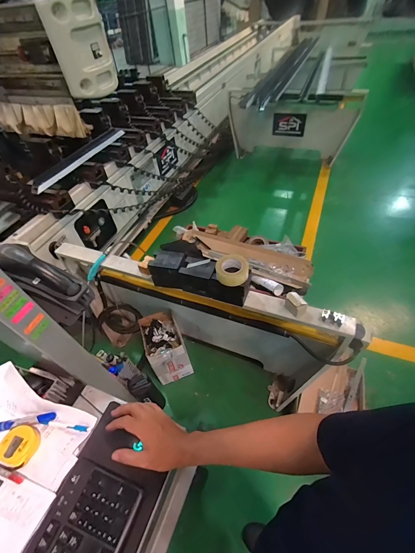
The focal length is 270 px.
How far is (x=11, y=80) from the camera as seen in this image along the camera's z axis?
65.11 inches

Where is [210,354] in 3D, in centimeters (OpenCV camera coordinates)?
(2.4, 50.7, 171.2)

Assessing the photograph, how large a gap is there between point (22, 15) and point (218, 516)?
2577 mm

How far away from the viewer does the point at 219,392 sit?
5.399 ft

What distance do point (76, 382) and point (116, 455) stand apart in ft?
0.79

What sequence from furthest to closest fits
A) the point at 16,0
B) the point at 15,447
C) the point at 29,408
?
the point at 16,0
the point at 29,408
the point at 15,447

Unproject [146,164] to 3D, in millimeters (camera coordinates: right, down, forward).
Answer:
(-556, -1030, 2490)

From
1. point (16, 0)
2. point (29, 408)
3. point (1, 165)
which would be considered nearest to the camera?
point (29, 408)

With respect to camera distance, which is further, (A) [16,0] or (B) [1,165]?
(B) [1,165]

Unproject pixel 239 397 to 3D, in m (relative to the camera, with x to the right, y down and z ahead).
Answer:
(0.197, 0.743, 1.609)

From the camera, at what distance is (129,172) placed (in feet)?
7.48

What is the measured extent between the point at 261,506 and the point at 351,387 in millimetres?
741

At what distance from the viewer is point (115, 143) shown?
2.14m

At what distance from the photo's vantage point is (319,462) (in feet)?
1.26

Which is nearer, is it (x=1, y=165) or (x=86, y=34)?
(x=86, y=34)

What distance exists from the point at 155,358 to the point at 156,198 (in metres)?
1.84

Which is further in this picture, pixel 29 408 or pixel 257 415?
pixel 257 415

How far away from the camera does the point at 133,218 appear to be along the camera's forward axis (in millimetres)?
2544

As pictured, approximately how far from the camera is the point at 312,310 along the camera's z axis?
1049 mm

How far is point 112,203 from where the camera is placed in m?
2.19

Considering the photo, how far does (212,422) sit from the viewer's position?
1.59 meters

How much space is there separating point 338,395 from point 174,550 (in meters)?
1.05

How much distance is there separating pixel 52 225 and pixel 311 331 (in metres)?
1.60
